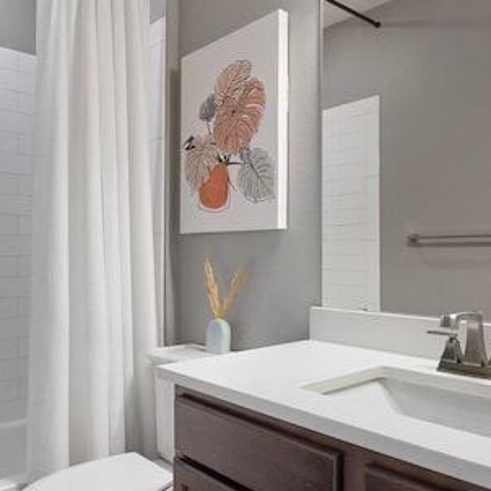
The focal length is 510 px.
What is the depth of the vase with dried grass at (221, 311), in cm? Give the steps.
Edge pixels: (209, 260), (209, 353)
True span ≈ 34.2 cm
Apparent span = 353 − 260 = 93 px
Distance = focal length × true span / apparent span = 510 × 34.2 / 93 = 187.5 cm
